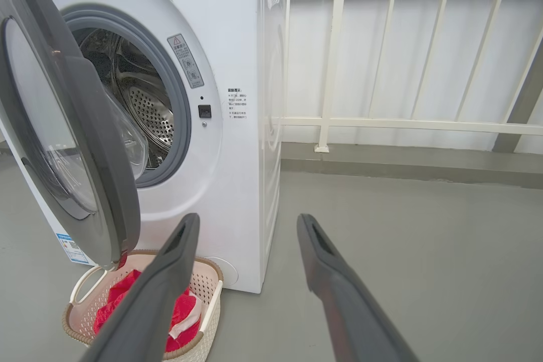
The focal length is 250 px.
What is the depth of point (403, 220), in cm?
89.3
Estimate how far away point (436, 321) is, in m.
0.56
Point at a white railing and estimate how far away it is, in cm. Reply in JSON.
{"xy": [327, 121], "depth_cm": 123.6}
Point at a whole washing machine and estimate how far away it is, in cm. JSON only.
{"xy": [67, 53], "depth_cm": 21.6}
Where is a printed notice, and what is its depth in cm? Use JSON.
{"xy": [237, 97], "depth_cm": 39.0}
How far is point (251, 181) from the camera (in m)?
0.46
